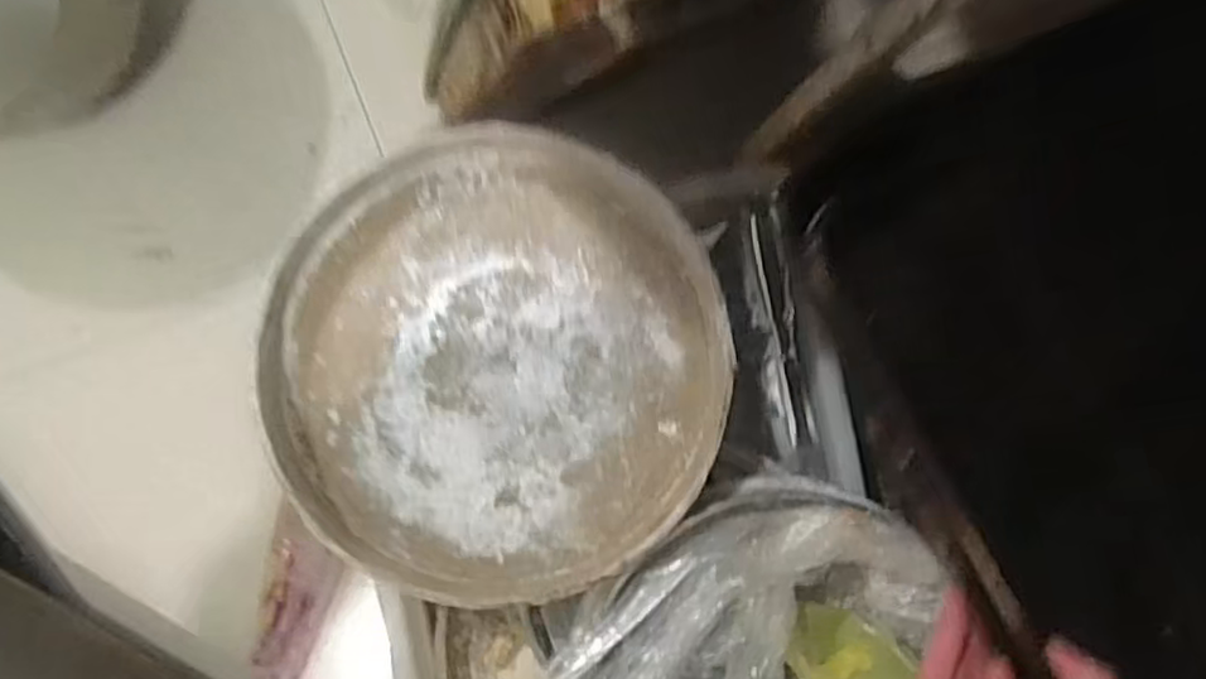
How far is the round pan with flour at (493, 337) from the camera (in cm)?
60.8
